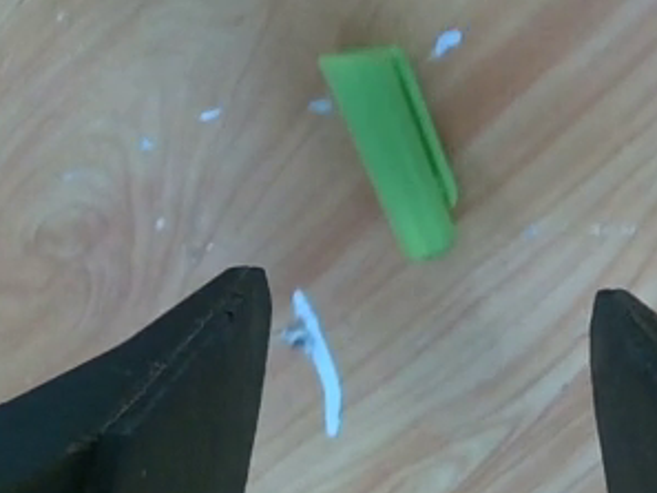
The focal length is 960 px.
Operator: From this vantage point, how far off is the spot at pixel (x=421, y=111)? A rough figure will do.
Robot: 17 centimetres.
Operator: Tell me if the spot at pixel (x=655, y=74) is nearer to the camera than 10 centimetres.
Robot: No.
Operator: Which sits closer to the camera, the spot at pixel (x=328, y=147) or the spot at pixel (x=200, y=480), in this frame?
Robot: The spot at pixel (x=200, y=480).
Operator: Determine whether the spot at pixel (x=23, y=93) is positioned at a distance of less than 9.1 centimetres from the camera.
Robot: No.
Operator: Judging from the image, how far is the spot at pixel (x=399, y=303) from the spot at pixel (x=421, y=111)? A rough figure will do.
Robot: 4 centimetres.
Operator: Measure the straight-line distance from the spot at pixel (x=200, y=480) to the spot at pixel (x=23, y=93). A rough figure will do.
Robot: 10 centimetres.
